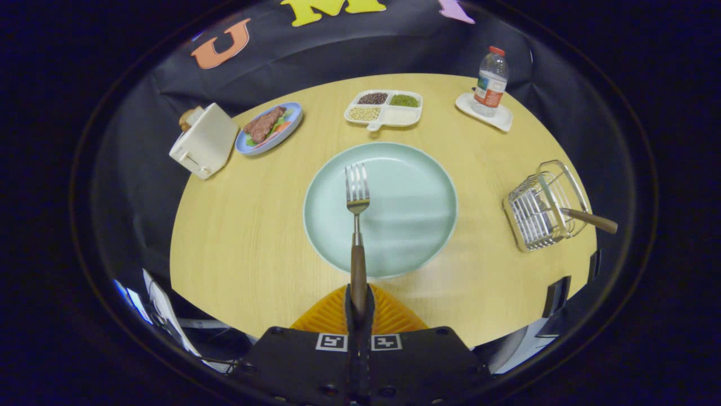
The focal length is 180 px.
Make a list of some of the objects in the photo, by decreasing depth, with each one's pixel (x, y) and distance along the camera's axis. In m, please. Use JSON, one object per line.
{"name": "blue oval plate", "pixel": [292, 117], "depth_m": 0.385}
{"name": "meat steak", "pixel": [260, 127], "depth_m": 0.361}
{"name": "white divided tray", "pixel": [389, 115], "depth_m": 0.323}
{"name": "white tray", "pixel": [502, 119], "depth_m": 0.285}
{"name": "light green plate", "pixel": [411, 215], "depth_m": 0.234}

